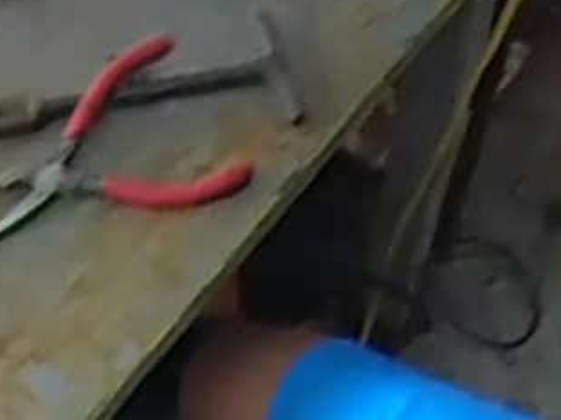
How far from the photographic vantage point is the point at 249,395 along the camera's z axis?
0.77 metres

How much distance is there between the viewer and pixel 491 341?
4.853 ft

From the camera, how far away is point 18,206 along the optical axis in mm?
670

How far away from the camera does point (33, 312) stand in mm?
650

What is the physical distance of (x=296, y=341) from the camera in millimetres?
799

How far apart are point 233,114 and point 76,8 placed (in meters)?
0.12

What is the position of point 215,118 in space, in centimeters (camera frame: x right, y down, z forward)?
(-3.6, -5.1, 71.1)

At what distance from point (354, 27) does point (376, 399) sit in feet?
0.74

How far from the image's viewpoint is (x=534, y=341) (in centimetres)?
149.5

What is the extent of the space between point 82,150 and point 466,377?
0.84 m

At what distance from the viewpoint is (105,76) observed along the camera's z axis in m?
0.70

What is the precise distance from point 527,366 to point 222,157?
86.6 cm

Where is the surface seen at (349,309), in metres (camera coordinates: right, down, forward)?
(0.072, 0.104, 1.344)

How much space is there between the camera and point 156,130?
27.86 inches

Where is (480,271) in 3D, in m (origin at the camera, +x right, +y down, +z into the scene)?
(0.238, 0.073, 1.515)

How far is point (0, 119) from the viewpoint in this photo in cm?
70.1
